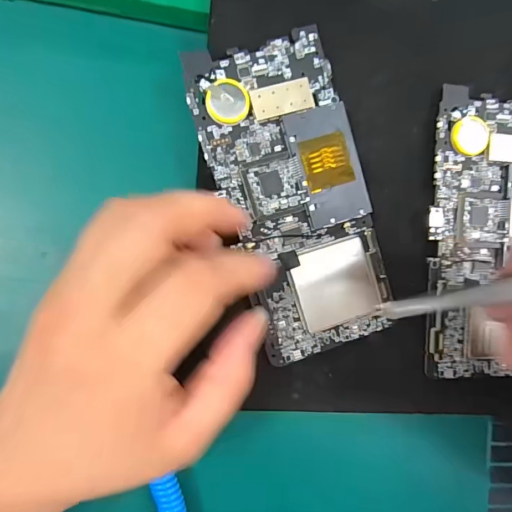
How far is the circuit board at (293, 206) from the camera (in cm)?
19.6
